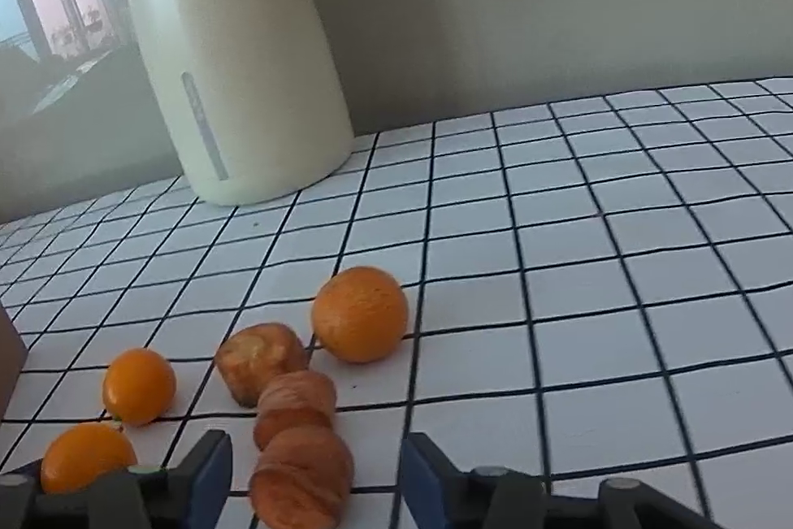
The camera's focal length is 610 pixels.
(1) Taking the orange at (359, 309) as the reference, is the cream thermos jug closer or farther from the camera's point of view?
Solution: Farther
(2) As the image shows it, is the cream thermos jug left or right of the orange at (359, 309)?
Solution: Left
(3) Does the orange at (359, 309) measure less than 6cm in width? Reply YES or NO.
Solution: YES
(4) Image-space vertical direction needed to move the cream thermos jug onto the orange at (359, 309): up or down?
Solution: Down
